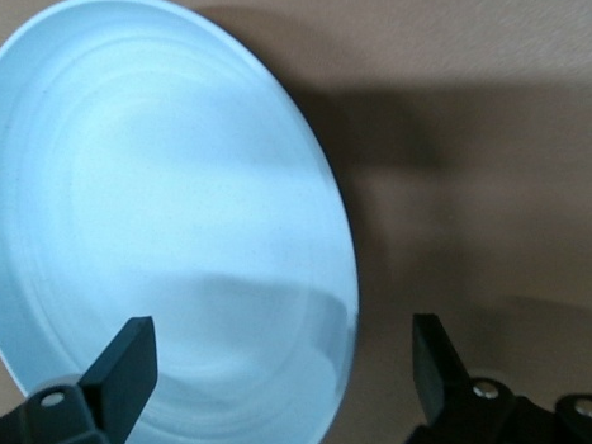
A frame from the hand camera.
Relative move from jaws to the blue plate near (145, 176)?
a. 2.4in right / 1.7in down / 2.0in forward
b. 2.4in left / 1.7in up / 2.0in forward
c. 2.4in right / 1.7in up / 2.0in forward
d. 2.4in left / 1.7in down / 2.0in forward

b

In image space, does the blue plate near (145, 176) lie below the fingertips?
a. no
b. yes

a

